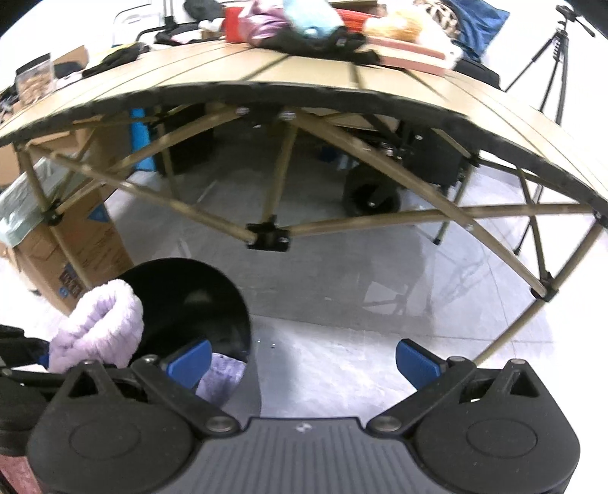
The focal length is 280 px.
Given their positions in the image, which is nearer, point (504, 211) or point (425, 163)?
point (504, 211)

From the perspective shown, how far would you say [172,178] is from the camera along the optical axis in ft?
2.447

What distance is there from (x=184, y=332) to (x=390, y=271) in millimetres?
517

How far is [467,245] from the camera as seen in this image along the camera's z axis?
31.94 inches

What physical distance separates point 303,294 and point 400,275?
26.1 cm

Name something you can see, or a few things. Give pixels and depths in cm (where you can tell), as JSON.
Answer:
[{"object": "tripod", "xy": [563, 70]}, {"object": "pale grey floor", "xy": [361, 304], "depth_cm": 64.3}, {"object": "folding table", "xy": [266, 76], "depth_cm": 12.5}, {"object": "bin", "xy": [197, 292], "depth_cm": 36.8}]

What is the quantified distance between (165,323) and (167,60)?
37.8 centimetres

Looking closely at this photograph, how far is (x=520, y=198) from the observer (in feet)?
3.639

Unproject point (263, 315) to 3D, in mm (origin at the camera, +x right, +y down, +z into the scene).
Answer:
(-90, 88, 605)

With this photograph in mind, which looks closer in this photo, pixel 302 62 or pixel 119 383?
pixel 119 383

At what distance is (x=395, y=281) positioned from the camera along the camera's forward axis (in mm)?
694

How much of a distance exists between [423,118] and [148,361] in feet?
0.516

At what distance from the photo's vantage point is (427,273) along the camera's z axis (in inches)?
28.36

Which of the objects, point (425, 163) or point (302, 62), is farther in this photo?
point (425, 163)

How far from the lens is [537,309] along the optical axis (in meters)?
0.322

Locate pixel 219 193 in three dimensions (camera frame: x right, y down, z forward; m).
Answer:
(-0.283, -0.267, 0.872)

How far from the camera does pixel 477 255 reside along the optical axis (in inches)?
30.96

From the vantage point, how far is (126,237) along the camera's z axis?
72.8 centimetres
